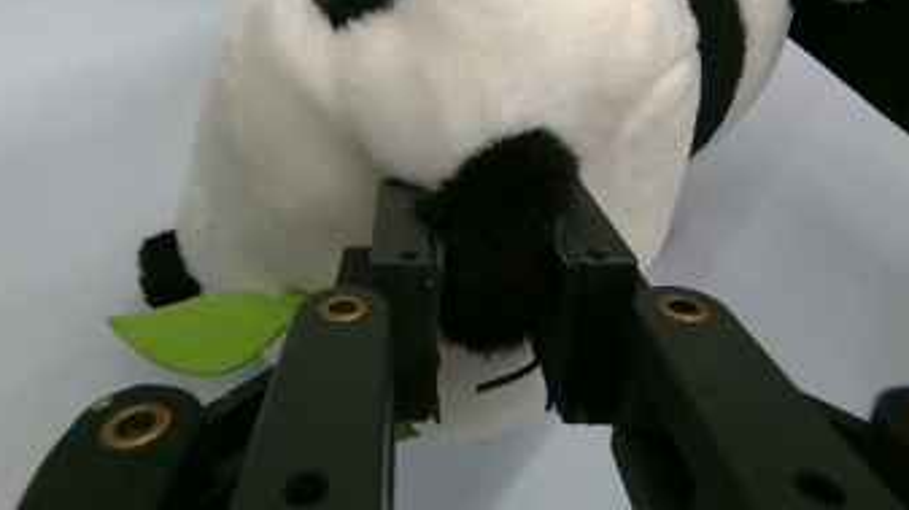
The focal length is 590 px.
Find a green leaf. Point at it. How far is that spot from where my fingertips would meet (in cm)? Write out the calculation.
Where the fingertips would meet: pixel (476, 225), depth: about 11.4 cm
Green leaf: pixel (209, 330), depth: about 12.9 cm
Ahead = object depth - fingertip depth = 12.9 - 11.4 = 1.5 cm
Right of the fingertips: about -5.8 cm
Down from the fingertips: about 2.4 cm
Total distance = sqrt(ahead^2 + right^2 + down^2) = sqrt(1.5^2 + (-5.8)^2 + 2.4^2) = 6.5 cm
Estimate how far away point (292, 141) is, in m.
0.10
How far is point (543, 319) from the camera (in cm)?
8.9
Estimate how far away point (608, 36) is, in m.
0.12
